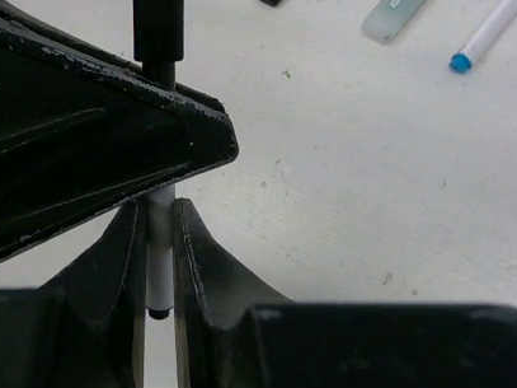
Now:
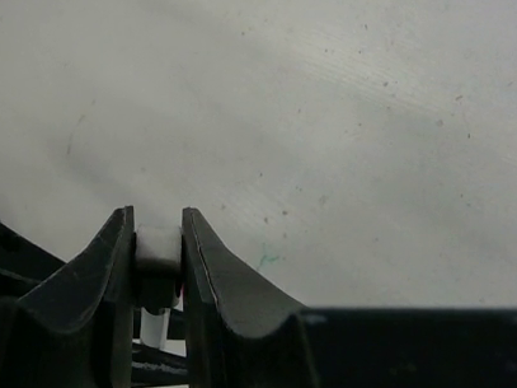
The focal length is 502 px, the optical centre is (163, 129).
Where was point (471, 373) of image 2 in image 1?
on the gripper
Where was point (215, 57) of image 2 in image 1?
hidden
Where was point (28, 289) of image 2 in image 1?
moved
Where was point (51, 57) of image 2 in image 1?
out of view
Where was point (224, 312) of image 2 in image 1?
on the gripper
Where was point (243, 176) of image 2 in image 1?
hidden
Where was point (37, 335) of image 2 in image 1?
on the gripper
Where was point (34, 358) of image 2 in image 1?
on the gripper
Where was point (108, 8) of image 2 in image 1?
out of view
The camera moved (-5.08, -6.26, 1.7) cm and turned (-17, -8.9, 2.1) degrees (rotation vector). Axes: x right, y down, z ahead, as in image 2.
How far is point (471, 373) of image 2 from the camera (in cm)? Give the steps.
In image 1: it moves with the camera, so can't triangulate
Depth by eye ~ 3.1 cm
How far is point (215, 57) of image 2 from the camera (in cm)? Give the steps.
In image 1: hidden, so can't triangulate
Depth by eye ~ 41.5 cm
